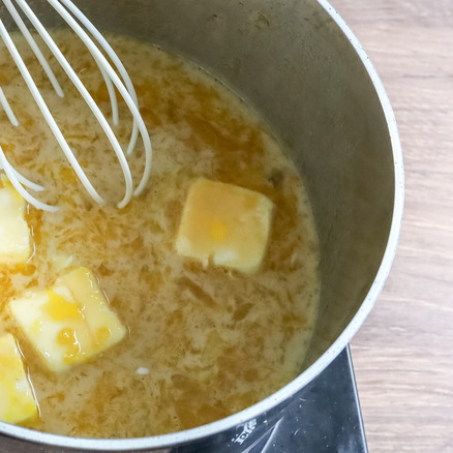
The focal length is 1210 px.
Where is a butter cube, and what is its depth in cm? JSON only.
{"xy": [68, 321], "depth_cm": 41.2}
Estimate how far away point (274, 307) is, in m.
0.435
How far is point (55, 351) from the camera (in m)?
0.408
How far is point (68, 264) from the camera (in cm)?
42.9
